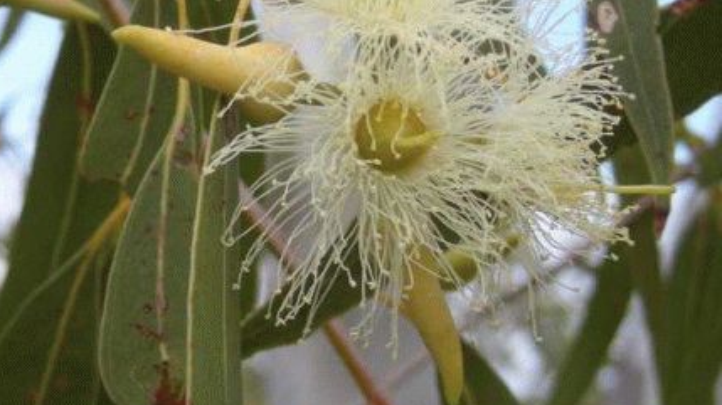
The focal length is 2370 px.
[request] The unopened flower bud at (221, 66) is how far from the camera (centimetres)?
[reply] 22.6 centimetres
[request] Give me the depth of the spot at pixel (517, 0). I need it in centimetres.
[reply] 25.6 centimetres
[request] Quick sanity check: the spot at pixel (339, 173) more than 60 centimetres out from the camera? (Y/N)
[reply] N
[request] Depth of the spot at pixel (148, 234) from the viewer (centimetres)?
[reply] 26.2 centimetres
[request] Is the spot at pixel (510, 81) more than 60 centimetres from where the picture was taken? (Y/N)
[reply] N
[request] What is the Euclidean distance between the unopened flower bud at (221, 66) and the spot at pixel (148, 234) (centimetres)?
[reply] 4.1 centimetres
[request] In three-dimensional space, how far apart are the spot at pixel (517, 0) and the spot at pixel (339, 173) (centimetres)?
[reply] 3.0 centimetres
